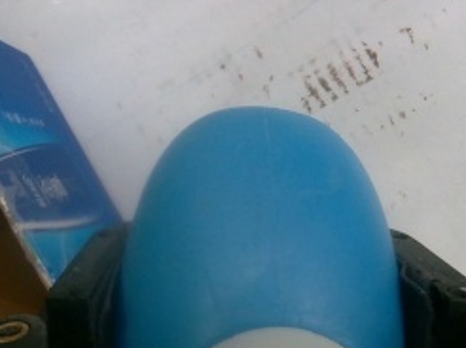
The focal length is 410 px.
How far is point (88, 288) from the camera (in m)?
0.075
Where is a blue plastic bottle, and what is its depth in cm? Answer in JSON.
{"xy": [260, 250], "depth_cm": 7.4}
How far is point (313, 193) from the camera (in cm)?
8.1
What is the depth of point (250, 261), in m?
0.073
